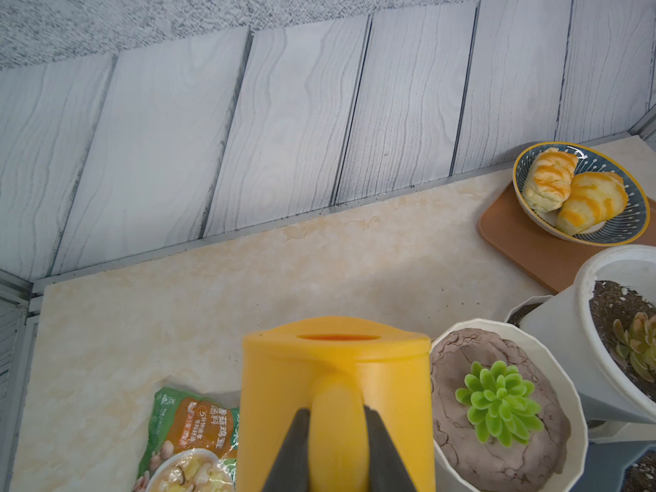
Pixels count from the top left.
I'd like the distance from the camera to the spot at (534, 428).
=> 21.8 cm.
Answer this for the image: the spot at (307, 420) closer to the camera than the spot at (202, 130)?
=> Yes.
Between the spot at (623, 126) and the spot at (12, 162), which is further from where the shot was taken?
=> The spot at (623, 126).
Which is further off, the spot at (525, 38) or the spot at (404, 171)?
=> The spot at (404, 171).
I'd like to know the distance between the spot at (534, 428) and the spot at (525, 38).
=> 41.9 cm.
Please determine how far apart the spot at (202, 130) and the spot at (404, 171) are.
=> 31.5 cm.
